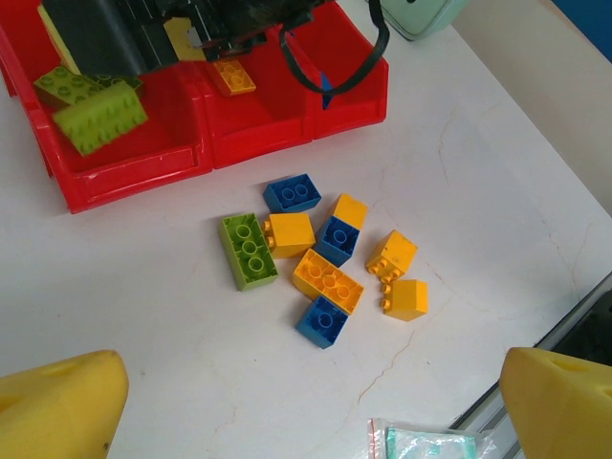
Prompt: Is the width of the orange-yellow brick at [289, 233] smaller than 2 cm?
Response: no

Prompt: In the image, should the orange-yellow brick at [289, 233] move up or down to reach the single orange brick at [233, 76]?
Response: up

Prompt: In the displayed image, does the long lime green brick at [249, 251] lie down or up relative to the single orange brick at [233, 76]?
Response: down

